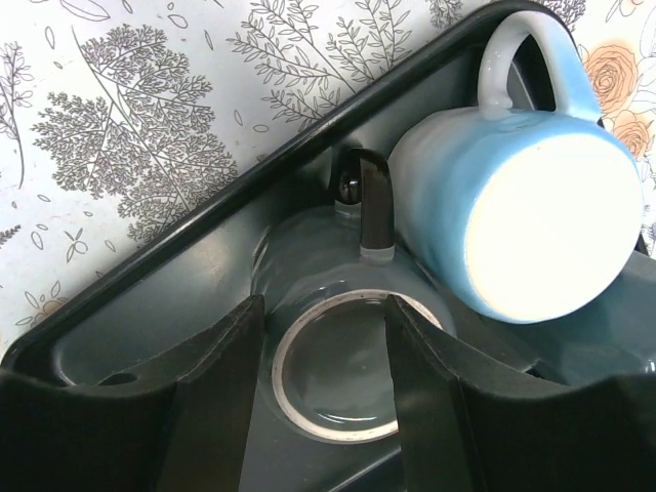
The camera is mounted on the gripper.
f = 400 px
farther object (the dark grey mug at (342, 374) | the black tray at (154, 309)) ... black tray
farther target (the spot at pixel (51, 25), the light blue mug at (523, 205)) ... spot at pixel (51, 25)
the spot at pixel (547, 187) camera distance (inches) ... 5.5
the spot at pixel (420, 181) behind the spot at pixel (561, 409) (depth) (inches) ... 5.0
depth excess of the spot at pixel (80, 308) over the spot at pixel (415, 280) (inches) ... 1.8
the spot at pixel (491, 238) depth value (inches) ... 5.6
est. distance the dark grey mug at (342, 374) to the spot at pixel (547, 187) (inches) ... 4.0
